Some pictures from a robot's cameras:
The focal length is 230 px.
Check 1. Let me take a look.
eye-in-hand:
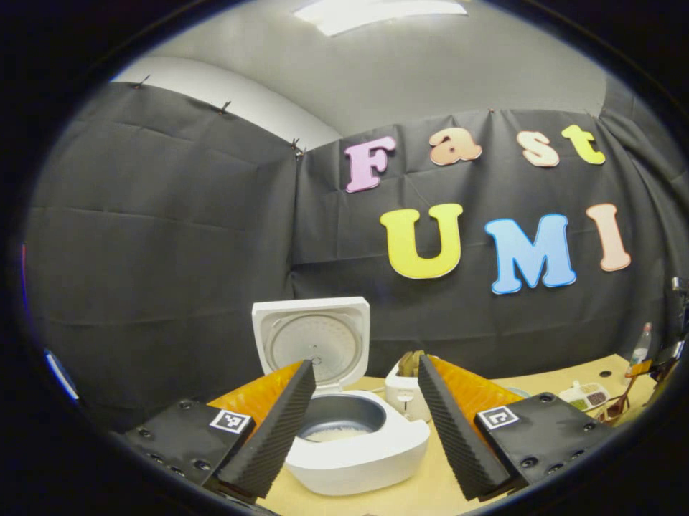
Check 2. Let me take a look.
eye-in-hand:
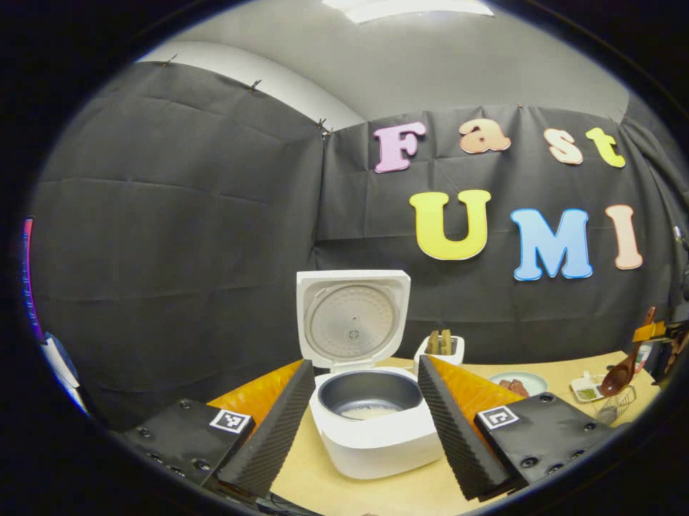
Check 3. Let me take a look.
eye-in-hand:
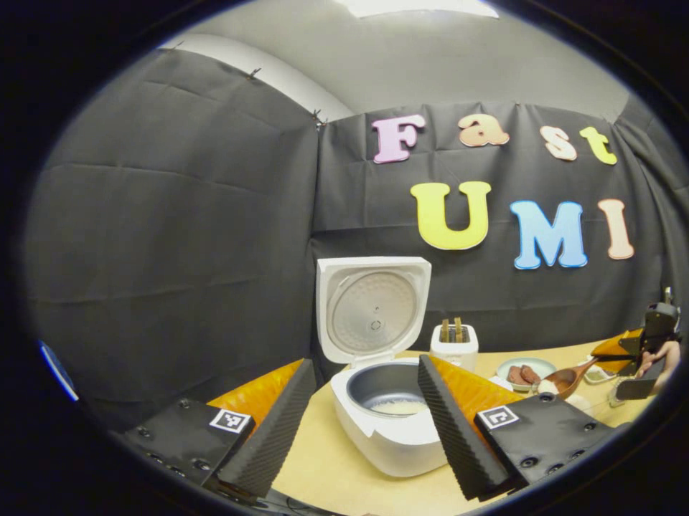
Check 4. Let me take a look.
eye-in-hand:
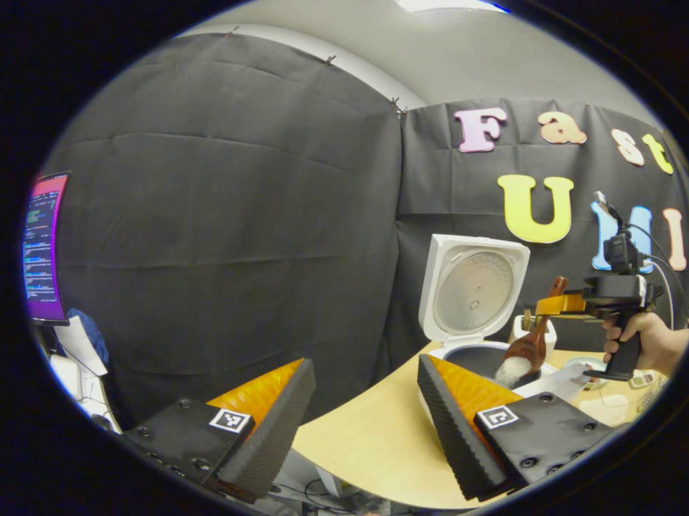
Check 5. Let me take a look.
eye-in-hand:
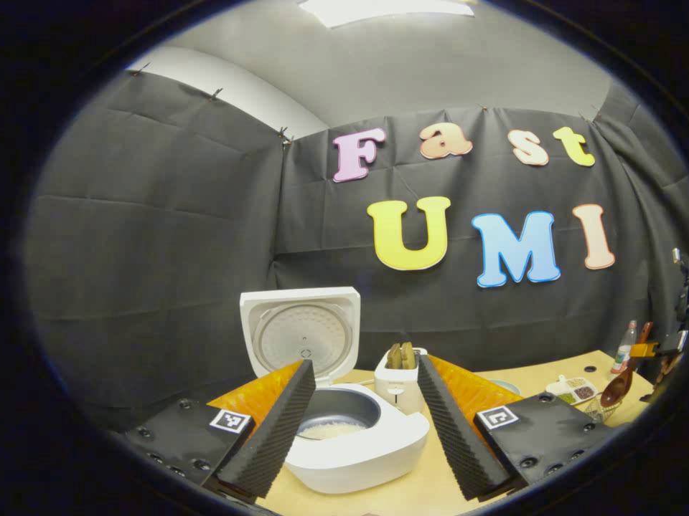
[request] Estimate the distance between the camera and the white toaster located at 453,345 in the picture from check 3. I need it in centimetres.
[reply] 53.9 centimetres from the camera.
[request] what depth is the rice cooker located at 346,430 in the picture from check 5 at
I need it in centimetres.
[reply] Somewhere near 40.9 centimetres.
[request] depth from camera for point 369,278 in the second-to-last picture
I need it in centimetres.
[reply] Depth: 108.3 centimetres.
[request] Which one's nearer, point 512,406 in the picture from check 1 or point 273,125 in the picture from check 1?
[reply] That's point 512,406 in the picture from check 1.
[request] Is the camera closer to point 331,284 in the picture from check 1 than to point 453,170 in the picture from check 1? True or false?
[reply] false
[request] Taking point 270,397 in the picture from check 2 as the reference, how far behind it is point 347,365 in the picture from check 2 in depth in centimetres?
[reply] My estimate is 43.2 centimetres.
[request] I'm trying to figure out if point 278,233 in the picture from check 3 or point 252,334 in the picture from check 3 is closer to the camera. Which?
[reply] Point 252,334 in the picture from check 3.
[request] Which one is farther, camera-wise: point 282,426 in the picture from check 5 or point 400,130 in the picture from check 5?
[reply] It would be point 400,130 in the picture from check 5.
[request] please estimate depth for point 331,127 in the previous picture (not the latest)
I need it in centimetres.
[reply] 87.4 centimetres, roughly.
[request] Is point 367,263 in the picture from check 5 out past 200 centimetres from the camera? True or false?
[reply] false
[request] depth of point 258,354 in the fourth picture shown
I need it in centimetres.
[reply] The depth is 69.9 centimetres.
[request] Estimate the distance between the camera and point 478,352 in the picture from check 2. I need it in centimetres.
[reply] 75.2 centimetres, roughly.
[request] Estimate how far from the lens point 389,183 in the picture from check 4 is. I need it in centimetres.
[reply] Maybe 117.9 centimetres.
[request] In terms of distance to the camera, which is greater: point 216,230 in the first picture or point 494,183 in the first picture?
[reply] Point 216,230 in the first picture is the more distant one.
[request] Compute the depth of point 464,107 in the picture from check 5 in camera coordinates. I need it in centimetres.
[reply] Approximately 84.2 centimetres.
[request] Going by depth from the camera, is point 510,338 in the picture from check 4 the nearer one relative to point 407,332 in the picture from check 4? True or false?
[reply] true
